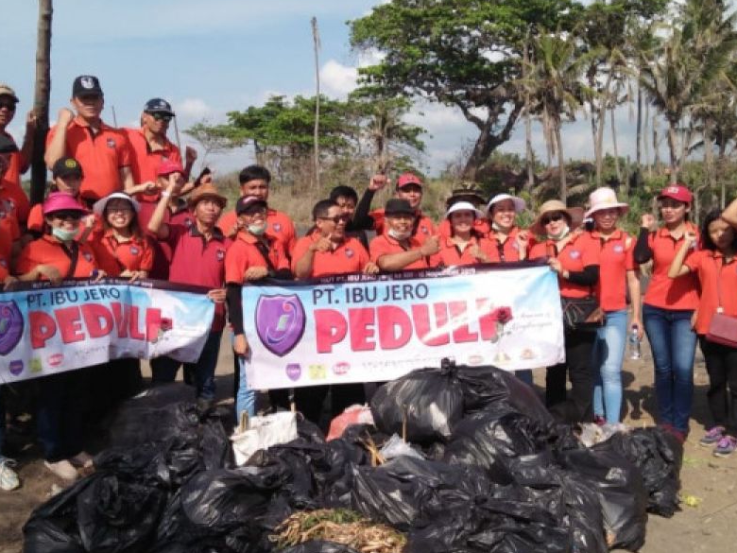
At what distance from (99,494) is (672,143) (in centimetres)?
3445

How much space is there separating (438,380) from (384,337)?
0.74 meters

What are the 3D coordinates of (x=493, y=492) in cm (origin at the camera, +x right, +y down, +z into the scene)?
(58, 99, 380)

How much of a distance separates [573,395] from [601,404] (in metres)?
0.48

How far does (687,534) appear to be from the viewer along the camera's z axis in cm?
454

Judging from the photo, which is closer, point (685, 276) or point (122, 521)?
point (122, 521)

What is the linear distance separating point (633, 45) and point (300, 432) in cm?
3366

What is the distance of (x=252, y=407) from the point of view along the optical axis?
18.6 feet

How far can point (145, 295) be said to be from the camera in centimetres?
552

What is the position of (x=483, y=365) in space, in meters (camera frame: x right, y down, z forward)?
(0.78, 0.60, 5.58)

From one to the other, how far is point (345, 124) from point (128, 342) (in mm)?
29774

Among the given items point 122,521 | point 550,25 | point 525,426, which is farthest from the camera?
point 550,25

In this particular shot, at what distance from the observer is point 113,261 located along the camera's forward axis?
18.1ft

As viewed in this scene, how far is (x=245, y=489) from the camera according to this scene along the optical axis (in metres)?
3.84

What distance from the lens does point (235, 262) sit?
5422mm

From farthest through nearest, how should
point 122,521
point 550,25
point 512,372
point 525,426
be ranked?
point 550,25 > point 512,372 > point 525,426 > point 122,521

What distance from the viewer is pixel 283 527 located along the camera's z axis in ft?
12.2

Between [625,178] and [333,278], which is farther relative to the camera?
[625,178]

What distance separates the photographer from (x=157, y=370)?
19.3 ft

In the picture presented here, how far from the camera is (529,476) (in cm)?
406

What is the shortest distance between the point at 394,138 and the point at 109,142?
29.3m

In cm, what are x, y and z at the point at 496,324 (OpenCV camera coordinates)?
(90, 34, 575)

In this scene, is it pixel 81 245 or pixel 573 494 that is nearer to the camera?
pixel 573 494
